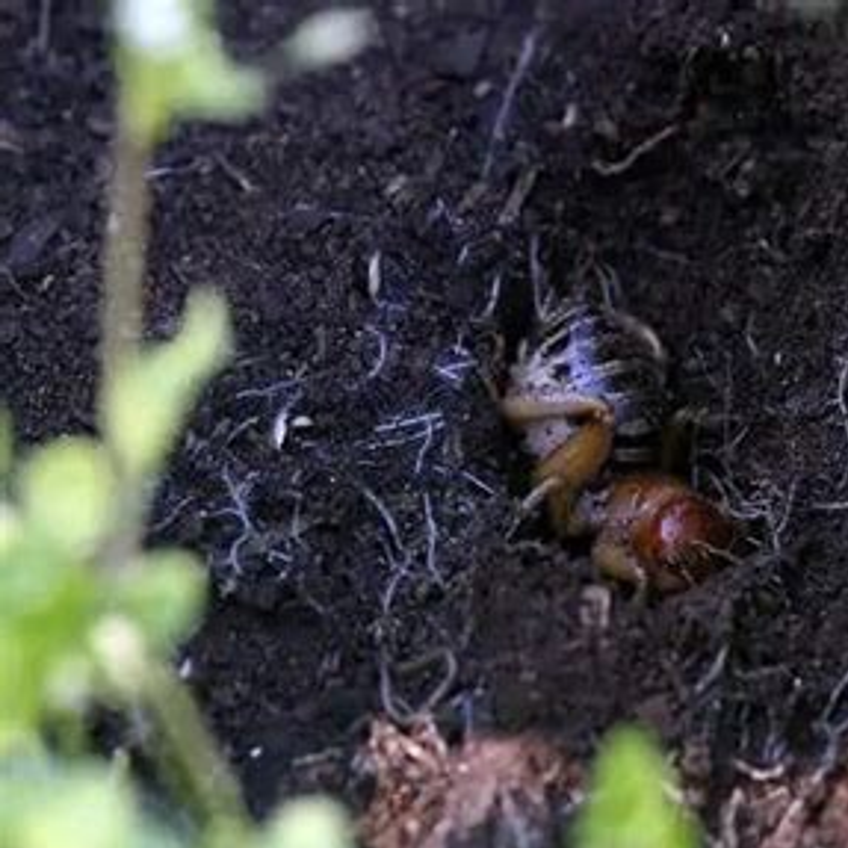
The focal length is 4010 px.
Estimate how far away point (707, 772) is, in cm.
48.2
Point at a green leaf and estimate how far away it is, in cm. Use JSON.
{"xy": [163, 385], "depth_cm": 41.4}
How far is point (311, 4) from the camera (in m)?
0.617
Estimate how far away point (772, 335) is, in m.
0.569
